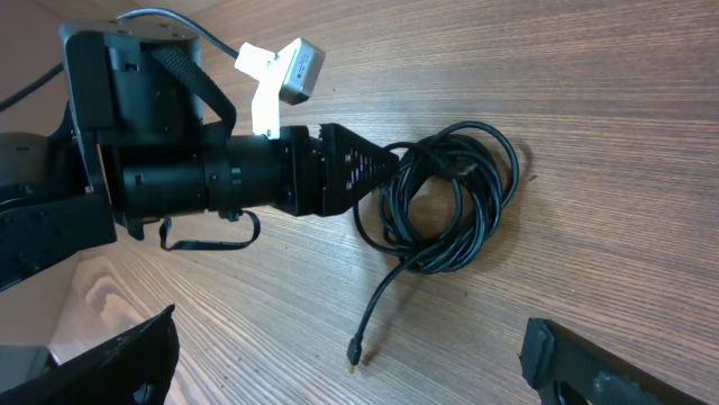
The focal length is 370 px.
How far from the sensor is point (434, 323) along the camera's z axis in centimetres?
30.6

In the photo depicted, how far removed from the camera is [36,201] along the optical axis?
7.45 inches

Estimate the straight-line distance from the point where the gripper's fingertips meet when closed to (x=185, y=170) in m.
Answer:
0.187

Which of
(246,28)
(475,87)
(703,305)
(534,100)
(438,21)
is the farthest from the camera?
(246,28)

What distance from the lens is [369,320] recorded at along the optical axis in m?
0.343

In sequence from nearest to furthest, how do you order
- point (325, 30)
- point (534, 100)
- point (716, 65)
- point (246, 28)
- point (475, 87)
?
point (716, 65)
point (534, 100)
point (475, 87)
point (325, 30)
point (246, 28)

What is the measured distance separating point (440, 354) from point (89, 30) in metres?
0.316

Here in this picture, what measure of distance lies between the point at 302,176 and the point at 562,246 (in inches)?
7.67

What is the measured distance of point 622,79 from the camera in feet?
0.883

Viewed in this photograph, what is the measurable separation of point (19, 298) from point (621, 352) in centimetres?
101.4

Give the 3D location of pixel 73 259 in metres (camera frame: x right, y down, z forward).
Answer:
(-0.634, 0.129, 0.811)

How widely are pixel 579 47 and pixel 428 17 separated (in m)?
0.163

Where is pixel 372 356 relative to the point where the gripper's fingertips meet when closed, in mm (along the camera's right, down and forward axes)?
(15, 106, 237)

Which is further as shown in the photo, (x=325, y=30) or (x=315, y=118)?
(x=325, y=30)

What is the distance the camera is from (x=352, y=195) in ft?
0.897

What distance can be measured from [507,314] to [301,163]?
0.190m

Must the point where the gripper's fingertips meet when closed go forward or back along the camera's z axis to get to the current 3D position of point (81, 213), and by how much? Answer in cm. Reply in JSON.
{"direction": "forward", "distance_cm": 10.3}

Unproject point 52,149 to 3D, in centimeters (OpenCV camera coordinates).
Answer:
(-18.4, -3.2, 21.9)

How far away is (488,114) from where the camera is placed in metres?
0.326

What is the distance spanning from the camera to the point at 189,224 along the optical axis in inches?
22.78

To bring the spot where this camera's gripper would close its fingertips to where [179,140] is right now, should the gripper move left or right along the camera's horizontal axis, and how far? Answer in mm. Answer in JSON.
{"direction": "left", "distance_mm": 108}

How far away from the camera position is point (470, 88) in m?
0.344

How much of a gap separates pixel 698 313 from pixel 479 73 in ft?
0.796

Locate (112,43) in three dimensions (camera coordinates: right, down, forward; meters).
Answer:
(-0.127, -0.083, 0.188)

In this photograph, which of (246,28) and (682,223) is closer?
(682,223)

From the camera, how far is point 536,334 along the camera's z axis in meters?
0.092

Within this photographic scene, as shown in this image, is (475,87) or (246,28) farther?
(246,28)
